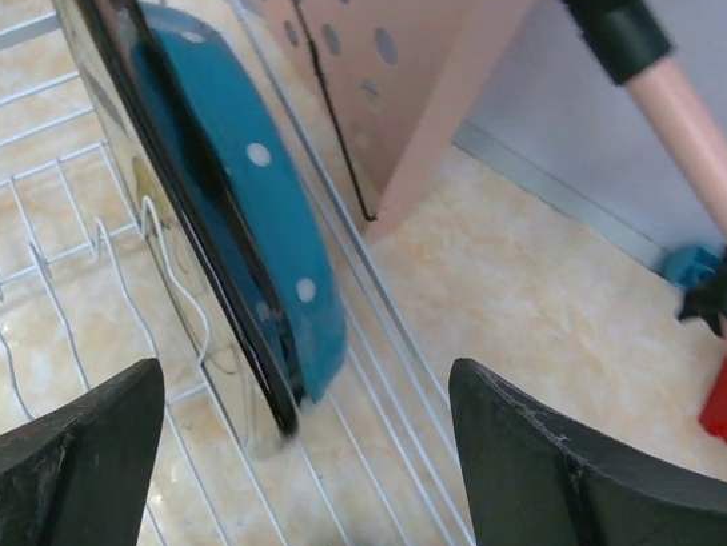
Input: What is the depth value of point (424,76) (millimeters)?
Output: It's about 282 millimeters away.
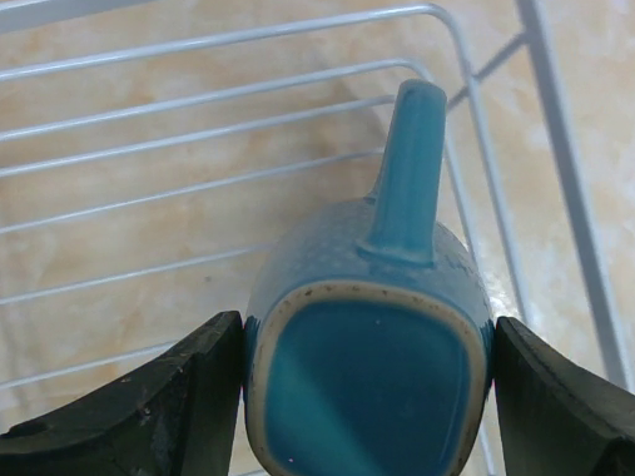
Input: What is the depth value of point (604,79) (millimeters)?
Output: It's about 264 millimeters away.
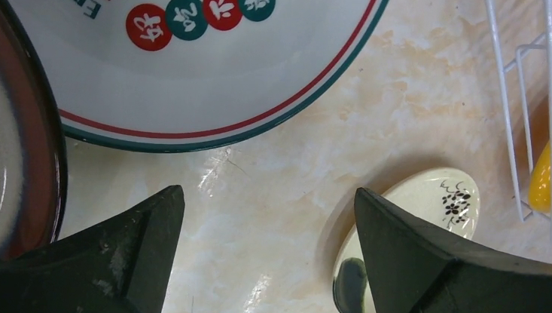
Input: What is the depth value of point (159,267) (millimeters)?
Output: It's about 115 millimeters away.
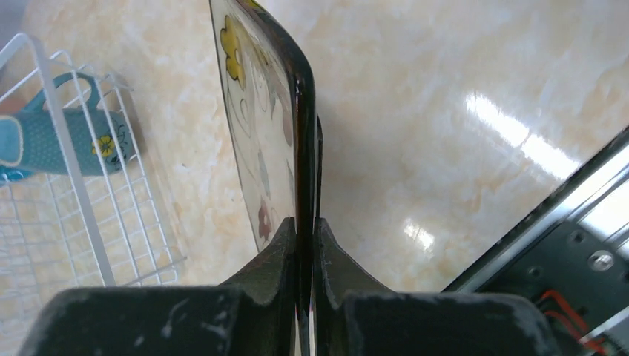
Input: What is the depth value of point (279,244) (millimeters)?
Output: It's about 107 millimeters away.
